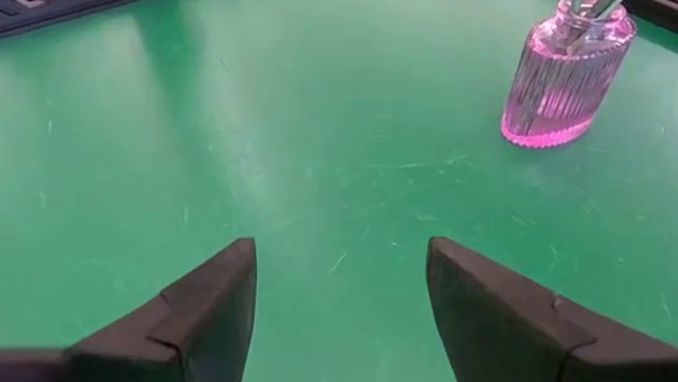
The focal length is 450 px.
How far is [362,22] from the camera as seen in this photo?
0.427 meters

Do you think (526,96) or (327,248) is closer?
(327,248)

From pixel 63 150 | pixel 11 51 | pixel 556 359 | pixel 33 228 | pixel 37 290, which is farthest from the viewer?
pixel 11 51

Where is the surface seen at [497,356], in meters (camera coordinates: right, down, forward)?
(0.027, 0.028, 0.079)

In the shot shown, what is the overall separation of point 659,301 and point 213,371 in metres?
0.238

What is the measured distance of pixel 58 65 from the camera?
404mm

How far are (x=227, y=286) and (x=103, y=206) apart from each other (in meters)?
0.247

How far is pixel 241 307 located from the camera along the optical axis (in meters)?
0.084

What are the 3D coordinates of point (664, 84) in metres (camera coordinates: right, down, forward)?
(0.237, -0.078, 0.343)

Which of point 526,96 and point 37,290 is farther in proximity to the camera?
point 526,96

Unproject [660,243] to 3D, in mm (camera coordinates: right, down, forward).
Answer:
(170, 28, 251)

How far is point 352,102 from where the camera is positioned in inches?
13.57

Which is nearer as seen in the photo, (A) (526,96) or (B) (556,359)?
(B) (556,359)

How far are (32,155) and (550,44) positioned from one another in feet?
1.190

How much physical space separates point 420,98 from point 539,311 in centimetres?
28.8

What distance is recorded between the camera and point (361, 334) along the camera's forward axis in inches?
8.68

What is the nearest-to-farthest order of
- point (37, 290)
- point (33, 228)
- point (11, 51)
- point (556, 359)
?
point (556, 359) → point (37, 290) → point (33, 228) → point (11, 51)

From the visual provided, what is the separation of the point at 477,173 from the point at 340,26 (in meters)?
0.217

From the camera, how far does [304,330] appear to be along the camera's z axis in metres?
0.223

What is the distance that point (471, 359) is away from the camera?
88 mm

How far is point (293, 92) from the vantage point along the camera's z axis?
0.356m

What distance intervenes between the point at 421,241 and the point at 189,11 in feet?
1.204

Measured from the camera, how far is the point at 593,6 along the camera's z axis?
25.6cm
